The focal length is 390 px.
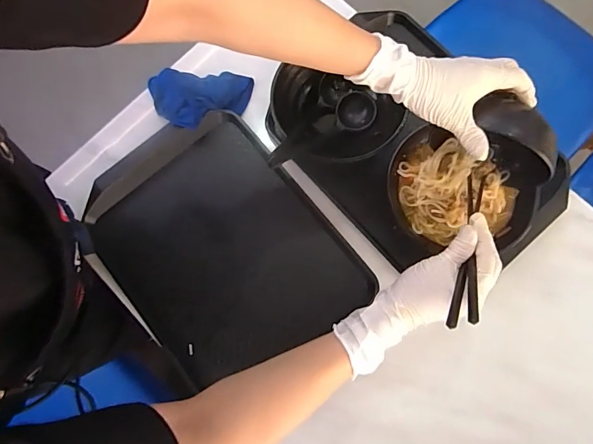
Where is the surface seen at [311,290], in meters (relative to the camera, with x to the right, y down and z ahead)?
(0.023, 0.102, 0.575)

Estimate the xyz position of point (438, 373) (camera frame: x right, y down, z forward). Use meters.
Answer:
(0.200, 0.214, 0.547)

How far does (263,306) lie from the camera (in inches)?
22.80

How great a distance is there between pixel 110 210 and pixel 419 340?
501mm

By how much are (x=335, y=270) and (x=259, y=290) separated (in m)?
0.12

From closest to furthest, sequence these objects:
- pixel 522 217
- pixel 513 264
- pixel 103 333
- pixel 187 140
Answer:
pixel 522 217, pixel 513 264, pixel 187 140, pixel 103 333

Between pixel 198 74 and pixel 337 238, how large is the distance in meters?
0.35

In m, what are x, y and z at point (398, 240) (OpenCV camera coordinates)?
(0.149, 0.027, 0.566)

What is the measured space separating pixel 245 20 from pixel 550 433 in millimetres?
631

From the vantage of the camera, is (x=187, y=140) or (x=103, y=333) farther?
(x=103, y=333)

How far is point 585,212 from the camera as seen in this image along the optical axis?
0.57 metres

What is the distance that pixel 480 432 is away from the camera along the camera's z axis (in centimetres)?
52.8

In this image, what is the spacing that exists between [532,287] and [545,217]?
4.00 inches

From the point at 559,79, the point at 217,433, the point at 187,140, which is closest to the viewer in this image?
the point at 217,433

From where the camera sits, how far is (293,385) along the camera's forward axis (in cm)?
34.7

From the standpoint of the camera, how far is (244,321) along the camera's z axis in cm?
57.5

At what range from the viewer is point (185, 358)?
56.1 cm

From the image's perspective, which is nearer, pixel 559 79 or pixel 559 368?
pixel 559 368

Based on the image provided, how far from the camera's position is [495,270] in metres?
0.37

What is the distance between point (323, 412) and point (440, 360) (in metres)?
0.18

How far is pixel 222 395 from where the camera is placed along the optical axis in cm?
35.0

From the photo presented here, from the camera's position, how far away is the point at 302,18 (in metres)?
0.34

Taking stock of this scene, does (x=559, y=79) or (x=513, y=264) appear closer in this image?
(x=513, y=264)
